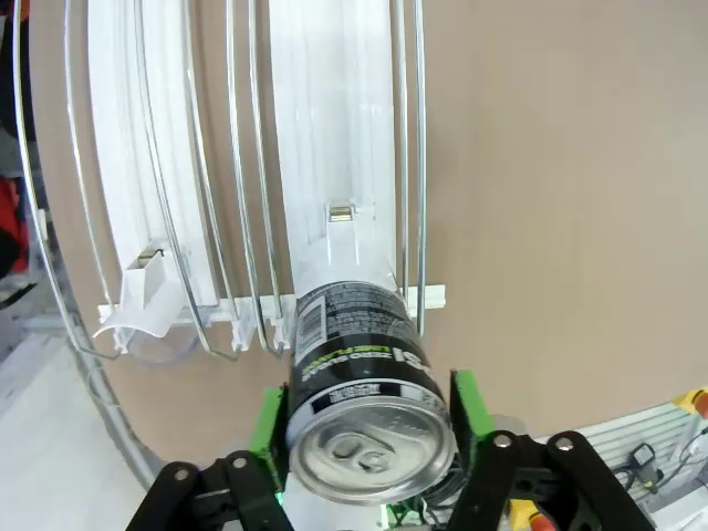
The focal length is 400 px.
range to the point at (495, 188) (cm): 24
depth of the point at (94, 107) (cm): 19
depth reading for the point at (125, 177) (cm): 21
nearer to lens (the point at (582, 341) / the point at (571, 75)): point at (571, 75)
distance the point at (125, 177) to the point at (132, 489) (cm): 195
